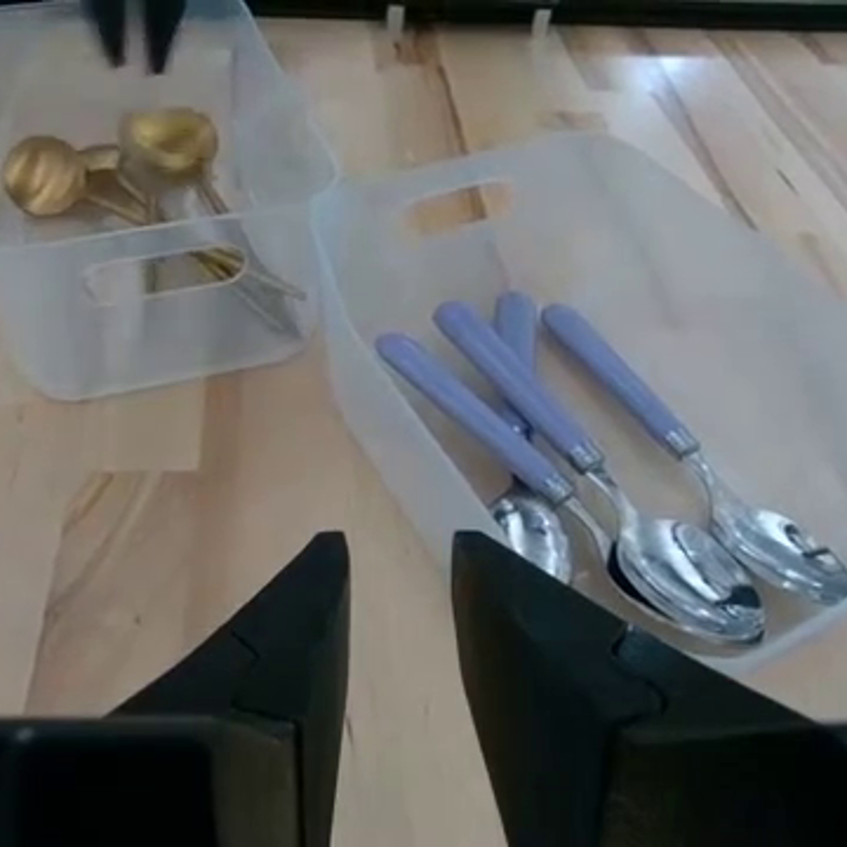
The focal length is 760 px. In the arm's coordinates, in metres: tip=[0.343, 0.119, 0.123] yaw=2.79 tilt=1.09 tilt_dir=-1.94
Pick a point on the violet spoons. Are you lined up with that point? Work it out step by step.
Violet spoons: at (579, 448)
Where the gripper would land, going straight down: (364, 829)
Offset right in the picture ≈ 0.086 m
Offset up in the picture ≈ 0.133 m
Picture right, in the arm's axes = (cos(yaw), sin(yaw)) = (cos(2.79), sin(2.79)) = (-0.939, 0.344)
Picture up, in the arm's axes = (-sin(yaw), cos(yaw)) = (-0.344, -0.939)
Move = offset right * picture right + offset up * picture up = 0.086 * (-0.939, 0.344) + 0.133 * (-0.344, -0.939) = (-0.127, -0.095) m
Target = tip + move = (0.343, 0.119) + (-0.127, -0.095) = (0.216, 0.024) m
Length of the move = sqrt((-0.127)^2 + (-0.095)^2) = 0.159 m
Lined up (within 0.02 m)? 0.159 >= 0.02, so no
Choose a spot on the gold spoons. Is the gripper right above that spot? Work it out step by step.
Gold spoons: at (170, 142)
Where the gripper would land, going straight down: (364, 829)
Offset right in the picture ≈ -0.100 m
Offset up in the picture ≈ 0.328 m
Picture right, in the arm's axes = (cos(yaw), sin(yaw)) = (cos(2.79), sin(2.79)) = (-0.939, 0.344)
Picture up, in the arm's axes = (-sin(yaw), cos(yaw)) = (-0.344, -0.939)
Move = offset right * picture right + offset up * picture up = -0.100 * (-0.939, 0.344) + 0.328 * (-0.344, -0.939) = (-0.019, -0.342) m
Target = tip + move = (0.343, 0.119) + (-0.019, -0.342) = (0.324, -0.223) m
Length of the move = sqrt((-0.019)^2 + (-0.342)^2) = 0.343 m
Lined up (within 0.02 m)? 0.343 >= 0.02, so no
